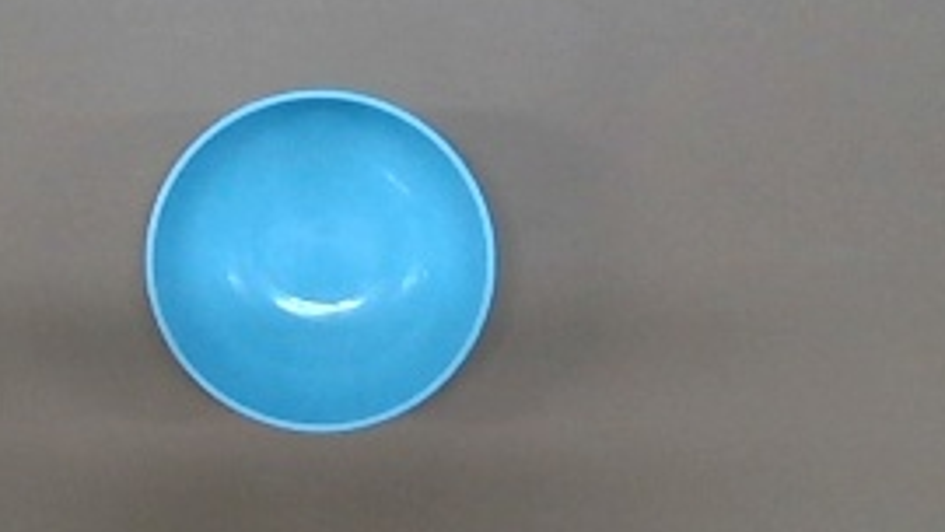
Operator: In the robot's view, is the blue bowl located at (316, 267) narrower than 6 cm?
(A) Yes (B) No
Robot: (B)
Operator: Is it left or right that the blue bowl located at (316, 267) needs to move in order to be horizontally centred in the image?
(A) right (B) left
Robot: (A)
